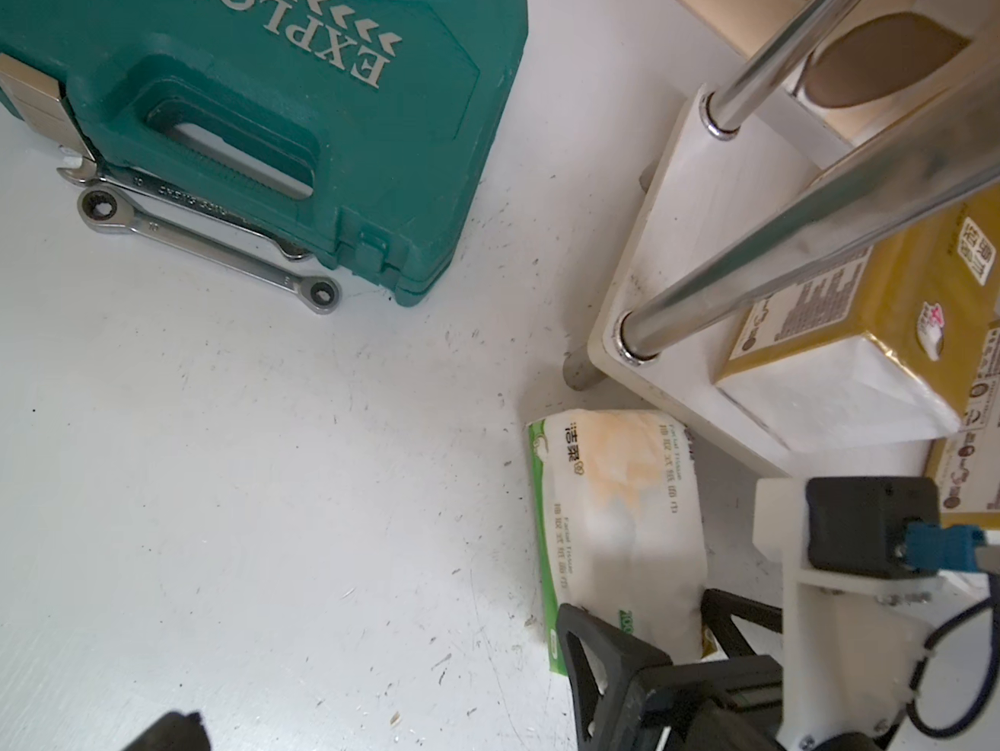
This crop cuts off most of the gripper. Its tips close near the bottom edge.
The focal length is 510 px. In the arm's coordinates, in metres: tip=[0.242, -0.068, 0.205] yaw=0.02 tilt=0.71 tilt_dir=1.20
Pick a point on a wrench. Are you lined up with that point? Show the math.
Wrench: at (109, 212)
Spot straight below the gripper: (337, 613)
Offset right in the image ≈ -0.128 m
Offset up in the image ≈ 0.201 m
Image right, in the arm's axes = (cos(yaw), sin(yaw)) = (cos(0.02), sin(0.02)) = (1.000, 0.020)
Image up, in the arm's axes = (-sin(yaw), cos(yaw)) = (-0.020, 1.000)
Move = offset right × image right + offset up × image up = -0.128 × (1.000, 0.020) + 0.201 × (-0.020, 1.000) = (-0.132, 0.198) m
Goal = tip + move = (0.242, -0.068) + (-0.132, 0.198) = (0.110, 0.130) m
Distance to move = √((-0.132)² + 0.198²) = 0.238 m
Lined up (within 0.02 m)? 0.238 ≥ 0.02, so no
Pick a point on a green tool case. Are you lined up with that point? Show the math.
Green tool case: at (353, 91)
Spot straight below the gripper: (337, 613)
Offset right in the image ≈ -0.007 m (measured in the arm's xy plane; from this camera angle, the point appears right of the landing spot)
Offset up in the image ≈ 0.249 m
Image right, in the arm's axes = (cos(yaw), sin(yaw)) = (cos(0.02), sin(0.02)) = (1.000, 0.020)
Image up, in the arm's axes = (-sin(yaw), cos(yaw)) = (-0.020, 1.000)
Move = offset right × image right + offset up × image up = -0.007 × (1.000, 0.020) + 0.249 × (-0.020, 1.000) = (-0.012, 0.249) m
Goal = tip + move = (0.242, -0.068) + (-0.012, 0.249) = (0.230, 0.181) m
Distance to move = √((-0.012)² + 0.249²) = 0.249 m
Lined up (within 0.02 m)? 0.249 ≥ 0.02, so no
